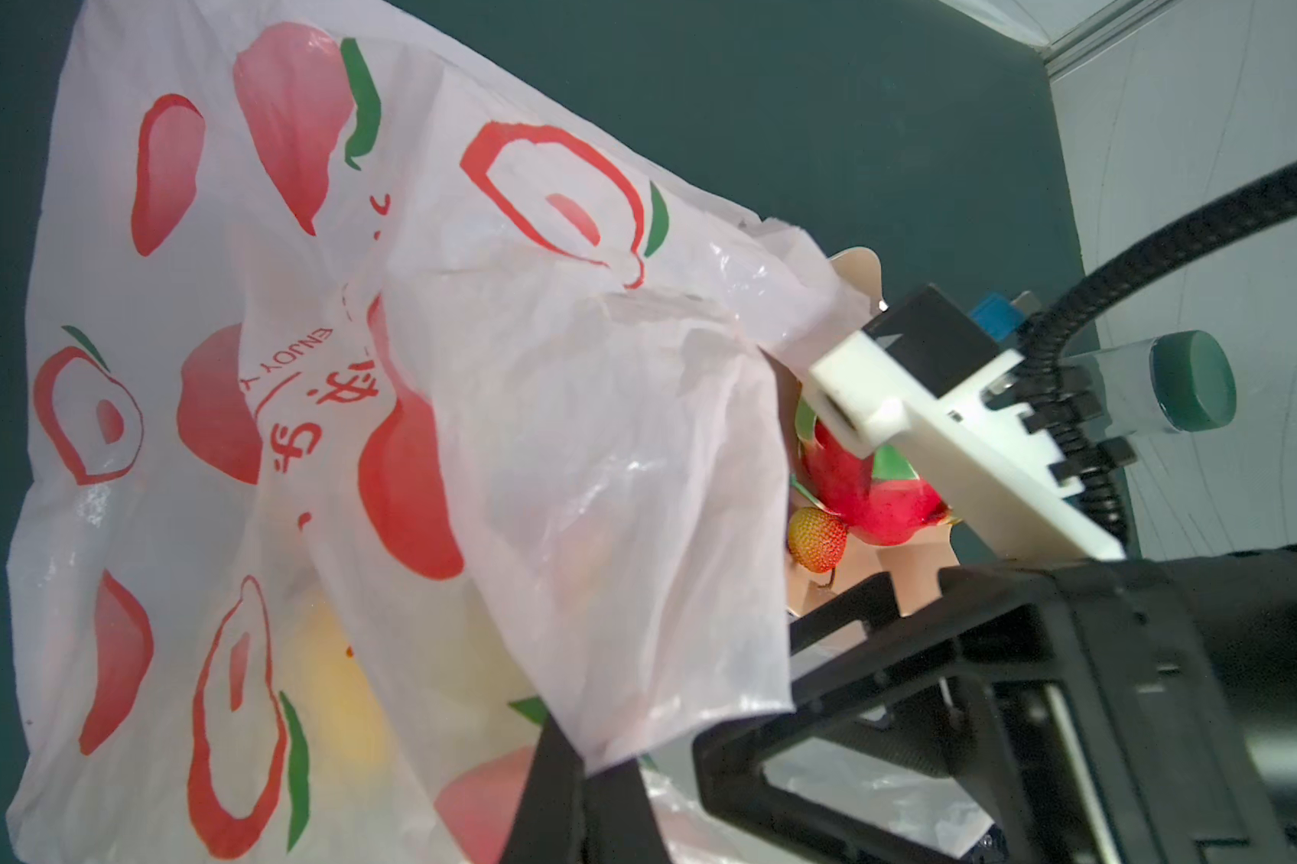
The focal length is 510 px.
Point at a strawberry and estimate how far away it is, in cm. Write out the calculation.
Position in the image: (814, 531)
Endpoints: (803, 566), (827, 512)
Apparent span = sqrt((827 - 803)^2 + (566 - 512)^2) = 59 px
Actual span ≈ 3.8 cm
Distance = focal length * actual span / apparent span = 510 * 3.8 / 59 = 32.8 cm
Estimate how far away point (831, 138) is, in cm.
46.3
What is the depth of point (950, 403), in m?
0.141
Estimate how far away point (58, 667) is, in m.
0.212
